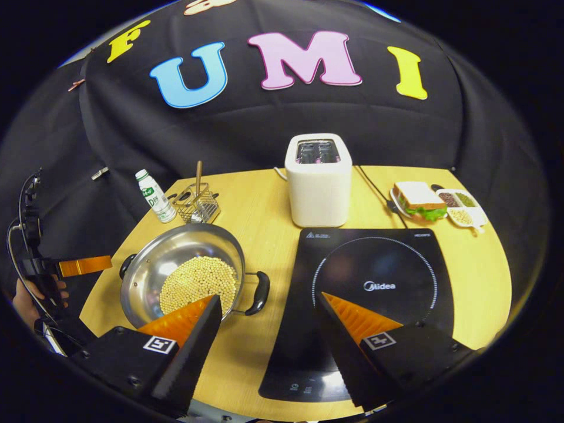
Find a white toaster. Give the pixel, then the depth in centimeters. (317, 179), 33 cm
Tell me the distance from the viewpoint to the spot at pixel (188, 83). About 49 cm.
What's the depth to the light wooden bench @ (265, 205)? That's 52 cm.
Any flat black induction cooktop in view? Yep.
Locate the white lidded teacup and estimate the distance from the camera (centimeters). No white lidded teacup in view, so I can't say.
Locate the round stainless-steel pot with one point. (183, 273)
